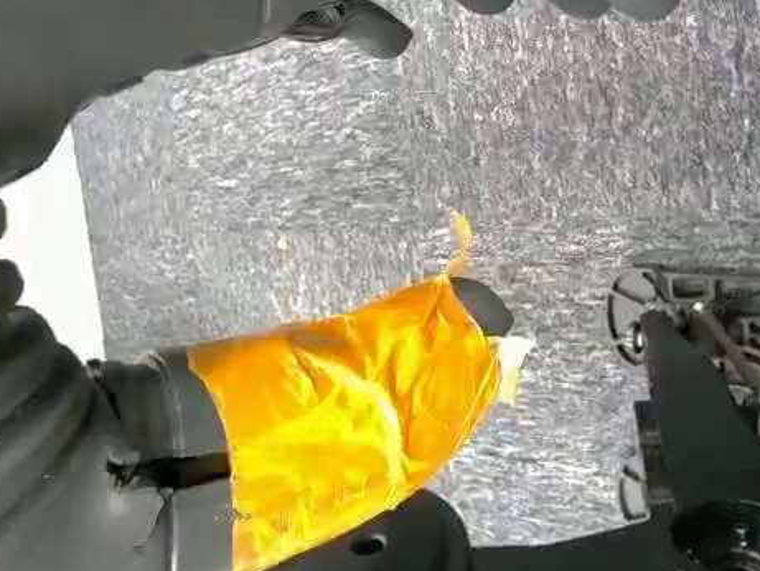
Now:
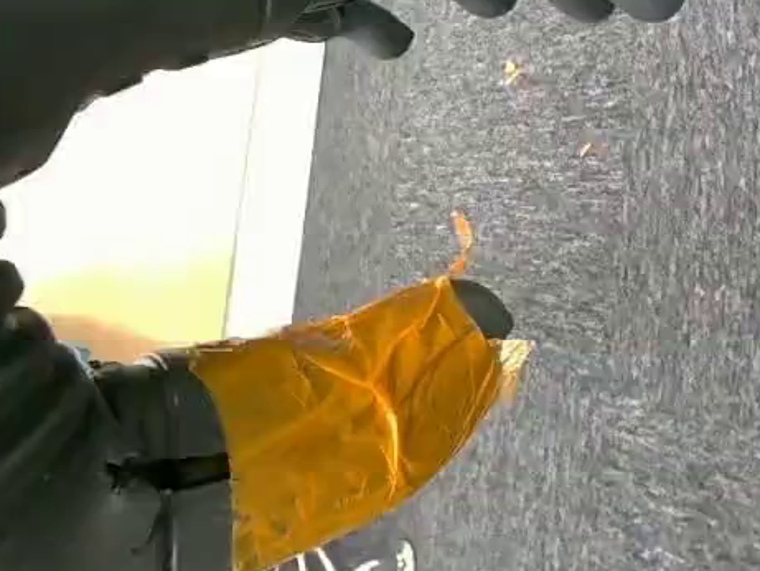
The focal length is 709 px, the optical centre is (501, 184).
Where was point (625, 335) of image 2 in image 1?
[424, 175]
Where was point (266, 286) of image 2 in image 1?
[52, 238]
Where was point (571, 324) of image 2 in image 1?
[374, 180]
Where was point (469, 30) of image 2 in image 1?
out of view
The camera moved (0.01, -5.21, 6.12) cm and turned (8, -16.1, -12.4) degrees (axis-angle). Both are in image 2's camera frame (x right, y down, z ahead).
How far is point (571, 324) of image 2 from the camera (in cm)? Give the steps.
Match in image 1: (374, 180)
Lens distortion: small
With the camera's turn undone = (374, 180) rotated by (-8, 16.1, 12.4) degrees = (566, 273)
Parallax in y = 273 - 324 = -51 px
Pixels from centre = 273 - 184 = 89 px
Depth = (focal length * move down - pixels from centre * move ahead) / parallax = (709 * (-5.21) - 89 * 6.12) / (-51) = (-3693.89 - 544.68) / (-51) = -4238.57 / (-51) = 83.1 cm
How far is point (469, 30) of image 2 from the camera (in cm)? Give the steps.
Match in image 1: out of view, so can't triangulate
Depth ≈ 105.5 cm
